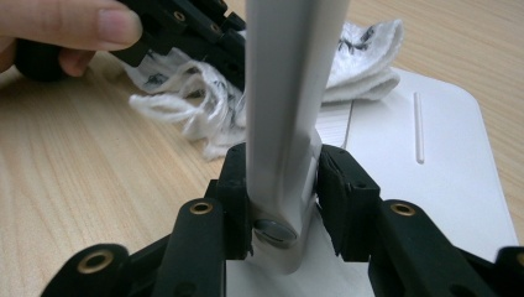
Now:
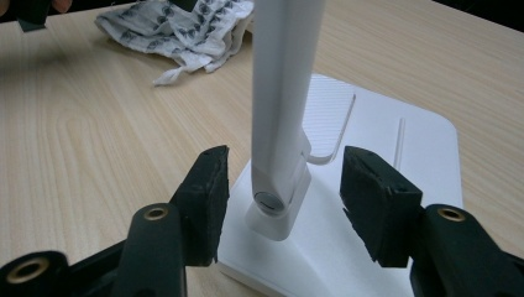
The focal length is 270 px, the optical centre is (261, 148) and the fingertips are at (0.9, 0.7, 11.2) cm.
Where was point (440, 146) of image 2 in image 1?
[466, 125]
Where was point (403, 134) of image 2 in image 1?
[421, 112]
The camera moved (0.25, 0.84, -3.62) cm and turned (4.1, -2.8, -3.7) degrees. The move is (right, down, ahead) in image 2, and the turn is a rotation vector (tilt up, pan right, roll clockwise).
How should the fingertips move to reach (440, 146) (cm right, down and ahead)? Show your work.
Same point in image 1: (466, 125)
Lens distortion: small
Corrected for the turn = (466, 125) rotated by (-4.1, 2.8, 3.7) degrees = (488, 158)
Parallax in x = 488 - 440 = 48 px
Pixels from centre = 488 - 261 = 227 px
Depth = (focal length * move right - pixels from centre * move ahead) / parallax = (270 * 0.25 - 227 * (-3.62)) / 48 = (67.5 - (-821.74)) / 48 = 889.24 / 48 = 18.5 cm
Right of the camera = (x - centre x) * depth / focal length = (440 - 261) * 18.5 / 270 = 12.3 cm
Down from the camera = (y - centre y) * depth / focal length = (146 - 148) * 18.5 / 270 = -0.1 cm
Offset = (right, down, depth) - fingertips = (12.3, -0.1, 18.5) - (0.9, 0.7, 11.2) = (11.4, -0.8, 7.3) cm
Is that point where the fingertips would close? no
